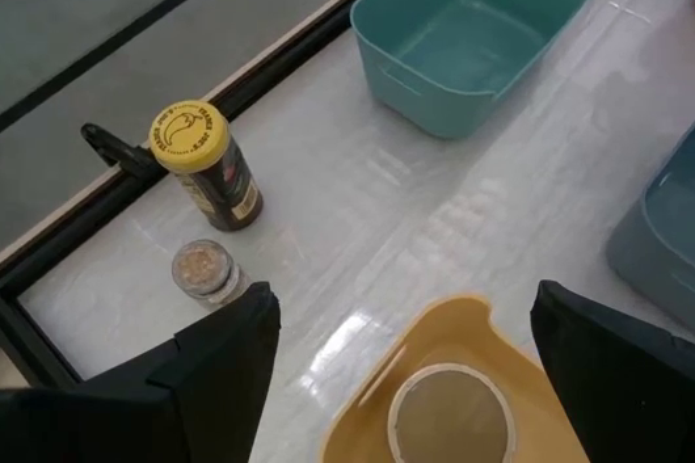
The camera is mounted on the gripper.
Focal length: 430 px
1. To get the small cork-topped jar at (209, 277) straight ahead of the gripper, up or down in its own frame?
down
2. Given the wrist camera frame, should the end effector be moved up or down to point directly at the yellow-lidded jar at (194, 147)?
up
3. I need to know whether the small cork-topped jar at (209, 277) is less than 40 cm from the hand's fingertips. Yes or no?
yes
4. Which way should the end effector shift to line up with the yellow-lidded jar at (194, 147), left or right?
left
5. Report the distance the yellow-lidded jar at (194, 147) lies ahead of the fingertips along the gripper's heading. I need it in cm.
17.2 cm
